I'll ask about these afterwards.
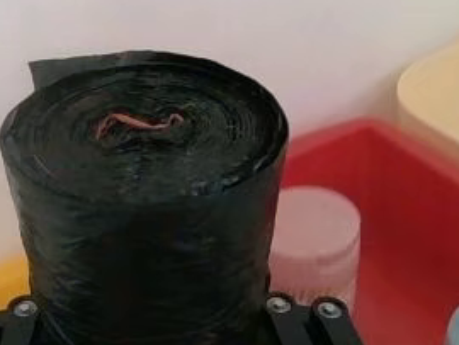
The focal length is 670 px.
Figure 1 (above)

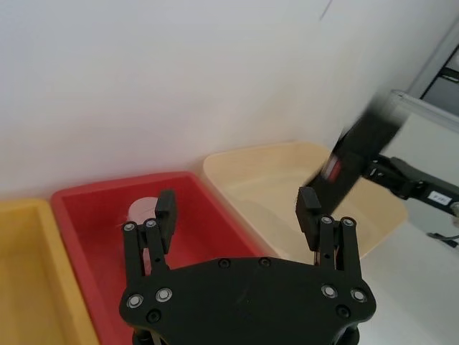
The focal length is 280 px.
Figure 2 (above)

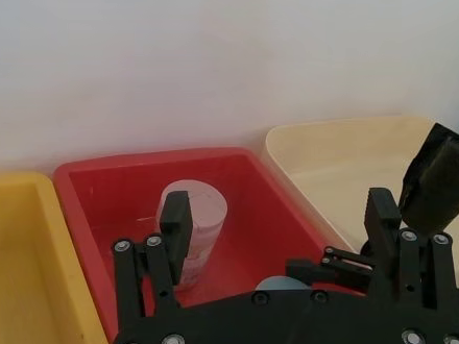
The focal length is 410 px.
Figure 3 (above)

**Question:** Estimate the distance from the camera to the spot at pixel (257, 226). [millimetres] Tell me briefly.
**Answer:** The spot at pixel (257, 226) sits about 415 mm away.

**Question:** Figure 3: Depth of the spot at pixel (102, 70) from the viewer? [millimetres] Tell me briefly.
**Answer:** Roughly 300 mm from the viewpoint.

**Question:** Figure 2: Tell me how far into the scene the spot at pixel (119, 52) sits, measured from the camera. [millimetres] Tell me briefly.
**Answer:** The spot at pixel (119, 52) sits about 270 mm away.

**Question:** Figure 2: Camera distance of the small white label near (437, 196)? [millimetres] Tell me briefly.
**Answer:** 312 mm, roughly.

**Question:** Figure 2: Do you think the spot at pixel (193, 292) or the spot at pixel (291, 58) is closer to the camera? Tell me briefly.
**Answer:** I'd say the spot at pixel (193, 292).

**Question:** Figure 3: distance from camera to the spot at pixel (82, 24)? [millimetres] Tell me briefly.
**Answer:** 273 mm or so.

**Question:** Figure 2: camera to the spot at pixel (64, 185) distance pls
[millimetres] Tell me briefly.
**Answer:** 308 mm or so.

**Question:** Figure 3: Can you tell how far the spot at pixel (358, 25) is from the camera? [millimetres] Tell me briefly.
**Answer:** Estimated at 446 mm.

